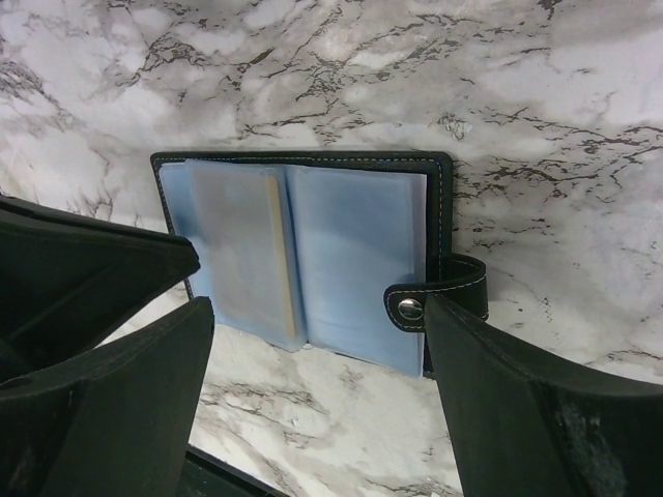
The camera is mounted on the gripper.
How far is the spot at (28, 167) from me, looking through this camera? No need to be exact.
The depth is 29 cm.
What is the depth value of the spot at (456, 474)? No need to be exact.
It's 21 cm away.
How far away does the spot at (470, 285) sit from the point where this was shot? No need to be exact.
Around 15 cm.
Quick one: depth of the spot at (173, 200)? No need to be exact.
About 21 cm from the camera.
